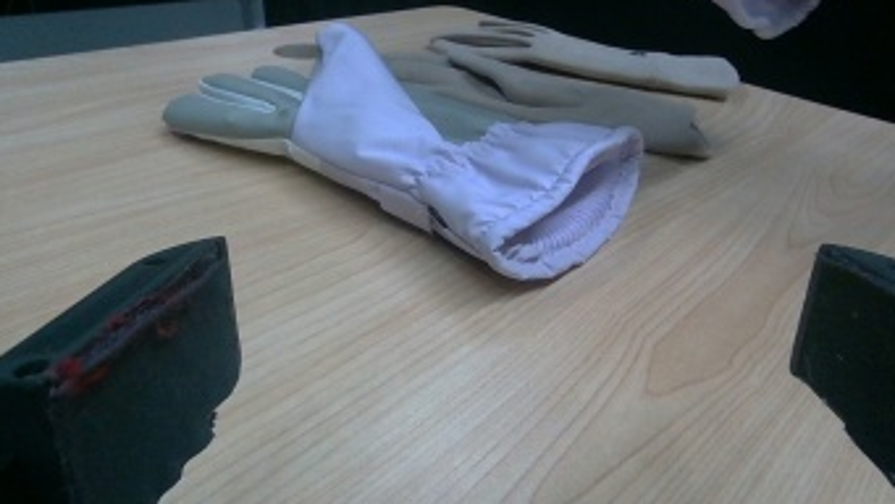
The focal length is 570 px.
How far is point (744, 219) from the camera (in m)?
0.275
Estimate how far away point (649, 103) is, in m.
0.378
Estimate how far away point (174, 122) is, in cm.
30.3
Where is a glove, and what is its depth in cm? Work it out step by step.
Location: (518, 43)
Edge pixels: (446, 32), (739, 83)
Span in pixels = sqrt((739 - 446)^2 + (83 - 32)^2) = 297 px
Real span: about 23.7 cm
Distance = focal length * real span / span in pixels = 570 * 23.7 / 297 = 45.5 cm
